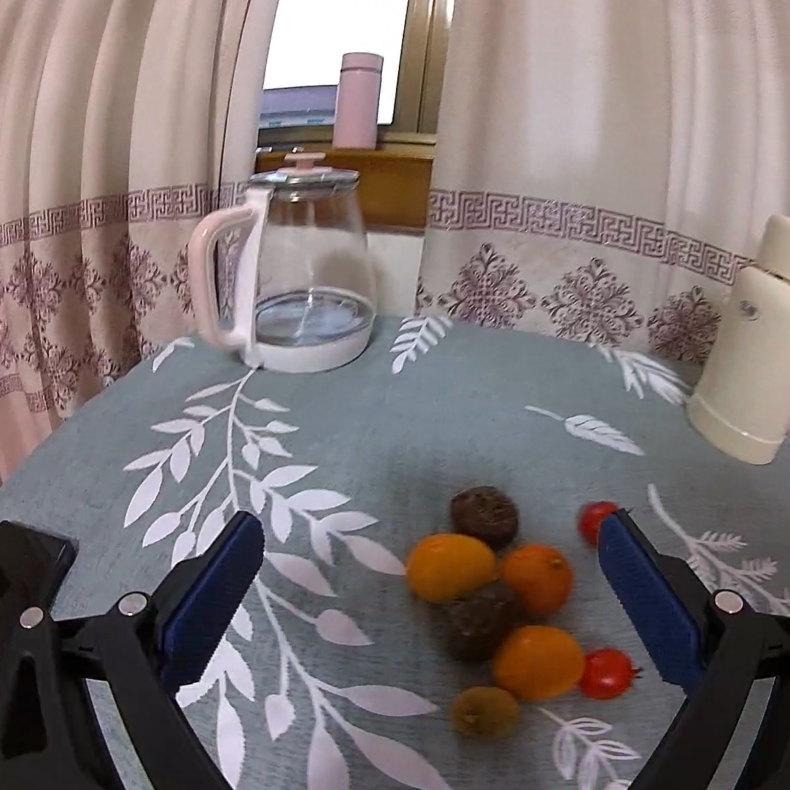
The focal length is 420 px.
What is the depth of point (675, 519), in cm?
25.8
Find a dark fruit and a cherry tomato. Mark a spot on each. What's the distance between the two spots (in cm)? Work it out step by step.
Dark fruit: at (482, 512), depth ≈ 23.4 cm
Cherry tomato: at (609, 675), depth ≈ 14.6 cm
Difference in the image plane ≈ 7.9 cm
Depth difference = 23.4 − 14.6 = 8.8 cm
Distance = √(difference in the image plane² + depth difference²) = √(7.9² + 8.8²) = 11.8 cm
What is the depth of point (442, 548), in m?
0.195
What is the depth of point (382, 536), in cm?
23.5
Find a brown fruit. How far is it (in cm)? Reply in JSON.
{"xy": [485, 712], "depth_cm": 13.2}
